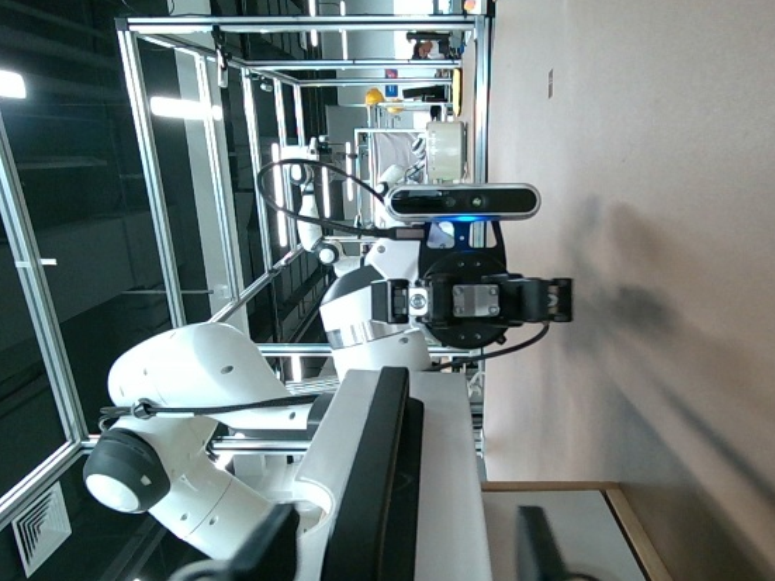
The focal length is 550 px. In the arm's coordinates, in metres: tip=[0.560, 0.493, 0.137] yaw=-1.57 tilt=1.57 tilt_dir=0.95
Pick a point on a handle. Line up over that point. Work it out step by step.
Handle: at (372, 514)
Going straight down, the gripper lands at: (409, 529)
Gap right in the picture ≈ -0.006 m
Gap up in the picture ≈ 0.006 m
Picture right, in the arm's axes = (cos(yaw), sin(yaw)) = (cos(-1.57), sin(-1.57)) = (0.001, -1.000)
Picture up, in the arm's axes = (-sin(yaw), cos(yaw)) = (1.000, 0.001)
Move = gap right · picture right + gap up · picture up = -0.006 · (0.001, -1.000) + 0.006 · (1.000, 0.001) = (0.006, 0.006) m
Goal = tip + move = (0.560, 0.493) + (0.006, 0.006) = (0.566, 0.499) m
Distance to move = √(0.006² + 0.006²) = 0.008 m
Lined up already (within 0.02 m)? 0.008 < 0.02, so yes
